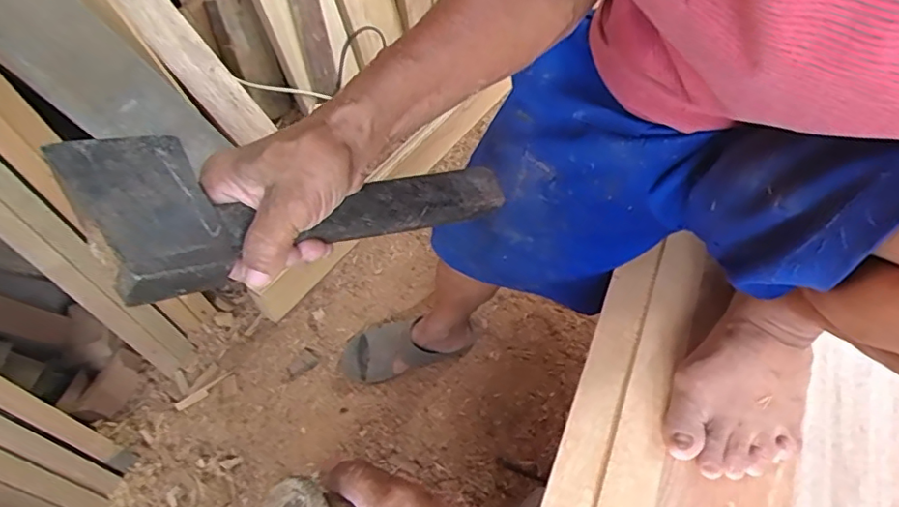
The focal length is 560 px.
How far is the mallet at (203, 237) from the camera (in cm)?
41.0
